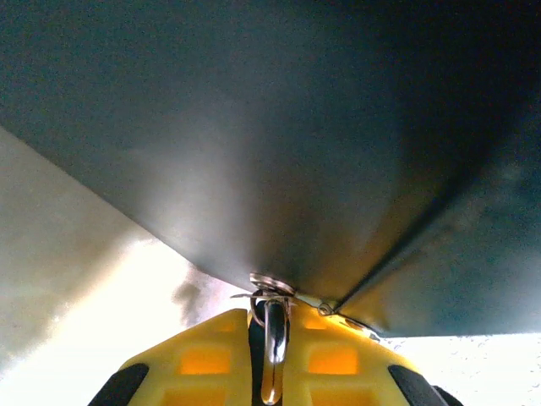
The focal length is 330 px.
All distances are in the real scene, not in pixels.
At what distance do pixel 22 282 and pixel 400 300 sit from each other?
77 millimetres

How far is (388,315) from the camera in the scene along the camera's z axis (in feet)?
0.259

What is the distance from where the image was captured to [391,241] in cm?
5.1

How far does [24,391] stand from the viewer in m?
0.076

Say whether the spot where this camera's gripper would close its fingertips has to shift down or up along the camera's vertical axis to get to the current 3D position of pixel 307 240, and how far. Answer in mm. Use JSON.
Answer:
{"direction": "up", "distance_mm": 28}

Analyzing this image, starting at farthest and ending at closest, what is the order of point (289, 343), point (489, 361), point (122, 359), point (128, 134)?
point (489, 361) > point (122, 359) > point (289, 343) > point (128, 134)

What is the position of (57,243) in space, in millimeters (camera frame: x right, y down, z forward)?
(-45, 8, 71)

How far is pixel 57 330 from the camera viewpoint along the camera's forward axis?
0.080 meters

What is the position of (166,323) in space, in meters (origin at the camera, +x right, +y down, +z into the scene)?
(-0.041, 0.049, 0.139)

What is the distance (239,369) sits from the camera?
0.062m

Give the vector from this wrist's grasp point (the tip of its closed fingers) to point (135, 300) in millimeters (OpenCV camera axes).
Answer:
(-44, -3, 16)

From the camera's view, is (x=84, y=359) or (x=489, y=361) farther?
(x=489, y=361)

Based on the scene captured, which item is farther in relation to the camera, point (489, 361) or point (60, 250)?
point (489, 361)

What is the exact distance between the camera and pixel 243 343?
7.1cm

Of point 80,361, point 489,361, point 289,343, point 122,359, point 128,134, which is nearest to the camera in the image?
point 128,134

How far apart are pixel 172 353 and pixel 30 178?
43 mm

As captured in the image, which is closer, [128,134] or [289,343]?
[128,134]

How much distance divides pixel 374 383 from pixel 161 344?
43 mm

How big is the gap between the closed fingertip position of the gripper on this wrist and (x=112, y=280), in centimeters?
4.6

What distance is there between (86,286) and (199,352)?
1.42 inches

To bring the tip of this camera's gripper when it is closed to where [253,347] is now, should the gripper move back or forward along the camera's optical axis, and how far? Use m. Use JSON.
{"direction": "back", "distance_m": 0.023}

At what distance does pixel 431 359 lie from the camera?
616 mm

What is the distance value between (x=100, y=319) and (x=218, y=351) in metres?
0.044

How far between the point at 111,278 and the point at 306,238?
0.062m

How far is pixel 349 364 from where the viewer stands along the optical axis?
0.221 feet

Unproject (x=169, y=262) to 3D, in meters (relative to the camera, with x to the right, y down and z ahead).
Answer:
(-0.036, 0.021, 0.124)

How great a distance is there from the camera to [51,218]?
68 mm
